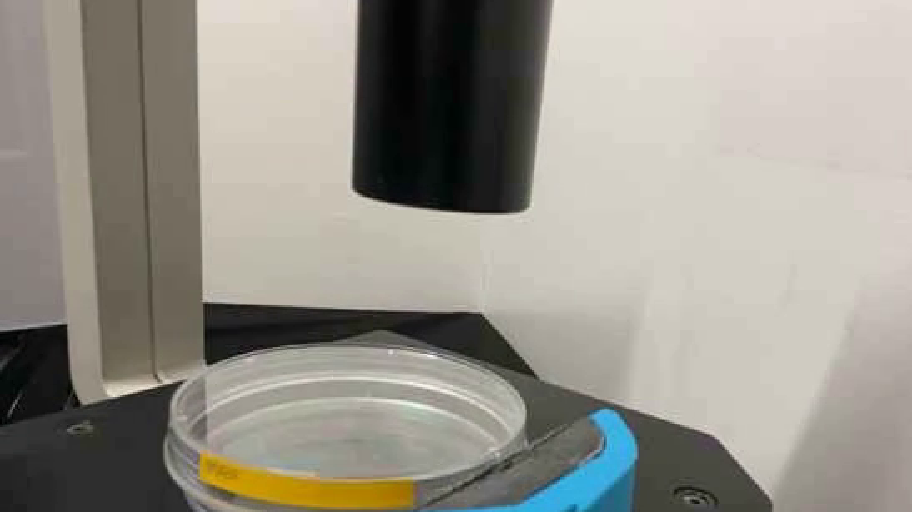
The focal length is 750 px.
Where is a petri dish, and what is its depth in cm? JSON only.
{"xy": [335, 434], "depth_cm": 20.9}
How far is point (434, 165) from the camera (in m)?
0.166
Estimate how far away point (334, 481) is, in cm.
15.9
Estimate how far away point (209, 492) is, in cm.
16.6
